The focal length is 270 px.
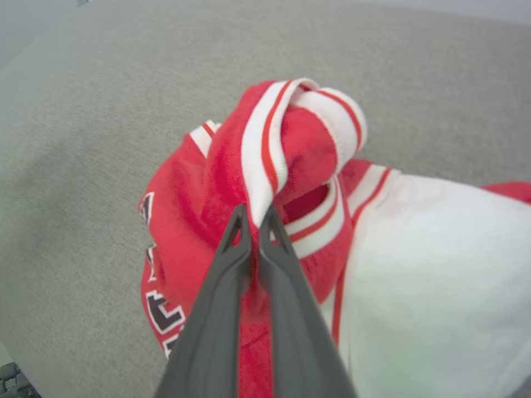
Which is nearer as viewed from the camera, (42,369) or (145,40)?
(42,369)

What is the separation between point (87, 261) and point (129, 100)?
170 millimetres

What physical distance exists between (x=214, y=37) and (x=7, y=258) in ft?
1.041

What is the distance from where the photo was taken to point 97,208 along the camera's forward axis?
22.6cm

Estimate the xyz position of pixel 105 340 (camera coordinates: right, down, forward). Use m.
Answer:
(-0.114, 0.101, 0.184)

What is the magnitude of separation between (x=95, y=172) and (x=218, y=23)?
236 mm

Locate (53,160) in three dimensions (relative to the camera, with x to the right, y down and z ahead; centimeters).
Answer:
(-22.1, -4.1, 26.4)

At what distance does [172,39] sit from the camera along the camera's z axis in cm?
32.6

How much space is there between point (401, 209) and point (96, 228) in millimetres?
227

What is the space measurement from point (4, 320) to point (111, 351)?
121mm

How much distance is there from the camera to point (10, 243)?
0.239 m

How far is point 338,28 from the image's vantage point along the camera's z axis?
0.283 metres

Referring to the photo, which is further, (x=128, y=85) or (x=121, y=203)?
(x=128, y=85)

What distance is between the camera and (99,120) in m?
0.273

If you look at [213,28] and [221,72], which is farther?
[213,28]

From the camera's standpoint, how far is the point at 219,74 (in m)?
0.270

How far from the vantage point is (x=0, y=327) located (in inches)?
8.25

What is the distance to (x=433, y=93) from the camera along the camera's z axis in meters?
0.216

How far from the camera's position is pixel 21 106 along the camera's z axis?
0.327m

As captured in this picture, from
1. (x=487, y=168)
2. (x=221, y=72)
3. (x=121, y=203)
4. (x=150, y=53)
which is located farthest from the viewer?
(x=150, y=53)

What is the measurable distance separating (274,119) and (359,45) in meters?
0.210

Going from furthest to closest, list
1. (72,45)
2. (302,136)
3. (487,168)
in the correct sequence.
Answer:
(72,45) → (487,168) → (302,136)

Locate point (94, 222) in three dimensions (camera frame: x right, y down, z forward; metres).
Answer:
(-0.147, 0.020, 0.221)
